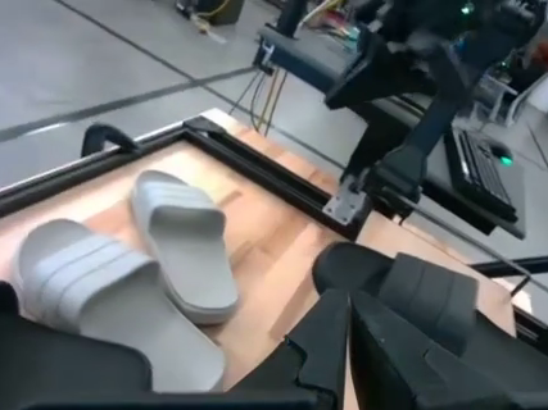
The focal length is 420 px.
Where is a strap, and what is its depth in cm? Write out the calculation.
Pixel: (426, 292)
Endpoints: (385, 277), (473, 321)
Span in the image = sqrt((473 - 385)**2 + (321 - 277)**2) = 98 px
Physical span ~ 7.2 cm
Distance from the camera = focal length * physical span / span in the image = 420 * 7.2 / 98 = 30.9 cm
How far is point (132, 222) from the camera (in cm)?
53.8
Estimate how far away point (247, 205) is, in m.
0.672
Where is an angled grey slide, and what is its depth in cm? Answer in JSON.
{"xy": [87, 281], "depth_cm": 37.3}
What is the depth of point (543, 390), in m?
0.334
